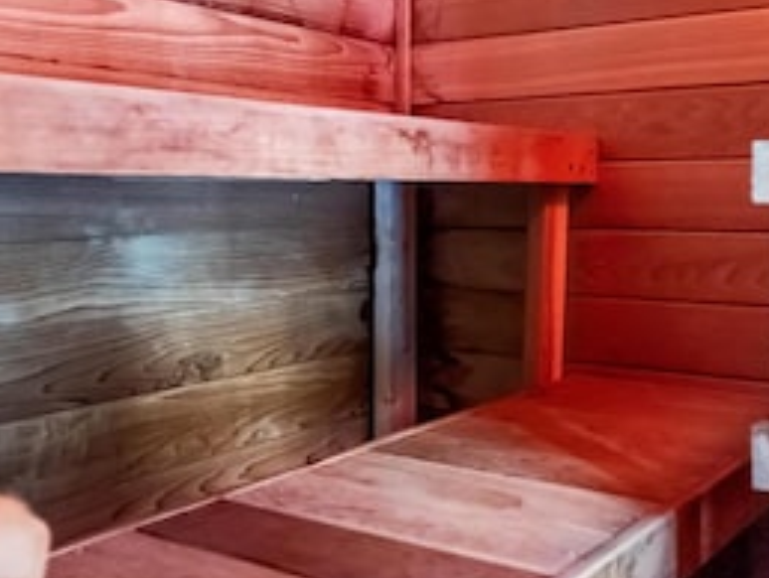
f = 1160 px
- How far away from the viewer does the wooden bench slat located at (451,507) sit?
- around 1.073m
